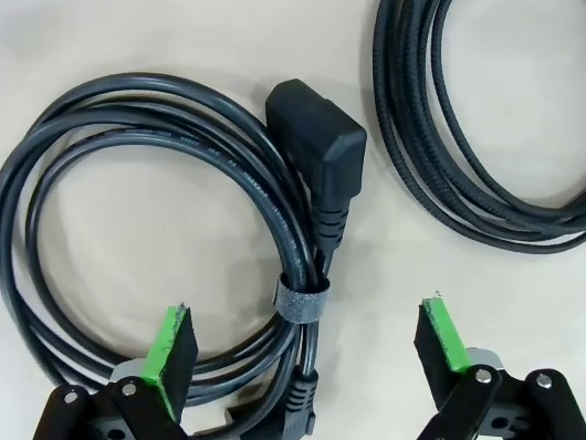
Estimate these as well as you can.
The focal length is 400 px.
Guess how far the point at <405, 213> is from the lens. [meters] Just the number. 0.161
Which has the lower depth value, the point at <512, 345> or the point at <572, 38>? point at <572, 38>
Determine whether the point at <138, 249> is positioned at a distance of less than 0.3 metres from the camera. Yes or no? Yes
depth from camera for the point at <366, 84>
[meters] Just the number. 0.145
Tell me how far into the scene the point at <430, 233> sits, measured from the camera. [meters] Just the number. 0.164
Estimate the distance between the camera and the point at <2, 97>. [meters] Just the number. 0.138
If I drew a straight line from the point at <512, 345> to the point at <138, 249>, how long would it be? [meters] Just the number. 0.192
